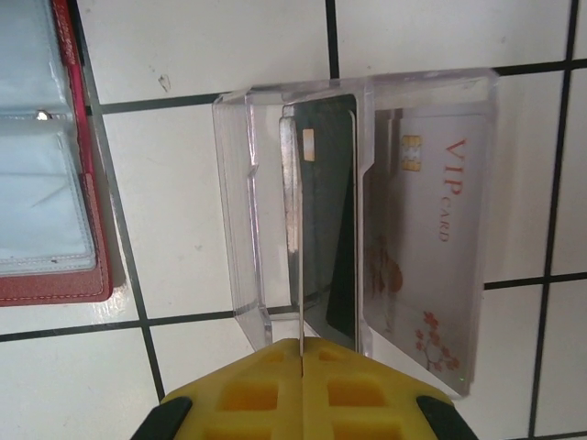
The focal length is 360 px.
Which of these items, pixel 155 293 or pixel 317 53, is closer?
pixel 317 53

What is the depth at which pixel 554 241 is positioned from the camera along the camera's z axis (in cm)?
17.4

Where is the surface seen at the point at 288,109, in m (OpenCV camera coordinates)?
(-0.002, -0.048, 0.150)

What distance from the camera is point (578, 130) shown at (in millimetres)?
160

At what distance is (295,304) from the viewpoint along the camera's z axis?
175mm

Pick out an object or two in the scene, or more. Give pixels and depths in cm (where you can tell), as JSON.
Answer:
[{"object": "thin credit card", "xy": [295, 238]}, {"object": "whitish VIP card", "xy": [431, 238], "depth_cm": 11.6}, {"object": "clear plastic box", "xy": [238, 211]}]

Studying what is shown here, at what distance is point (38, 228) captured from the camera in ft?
0.520

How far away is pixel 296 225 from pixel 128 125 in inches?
3.25

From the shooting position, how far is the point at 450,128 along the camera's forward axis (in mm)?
103

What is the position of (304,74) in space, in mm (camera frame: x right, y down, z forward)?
(5, -62, 149)

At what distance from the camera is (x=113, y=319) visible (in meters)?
0.174

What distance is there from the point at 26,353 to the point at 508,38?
0.867 feet

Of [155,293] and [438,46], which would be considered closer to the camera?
[438,46]

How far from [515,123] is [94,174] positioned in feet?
0.608

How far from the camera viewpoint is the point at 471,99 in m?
0.155

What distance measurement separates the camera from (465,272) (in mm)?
105

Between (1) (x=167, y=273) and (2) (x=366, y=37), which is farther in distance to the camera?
(1) (x=167, y=273)

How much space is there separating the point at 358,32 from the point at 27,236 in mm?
166
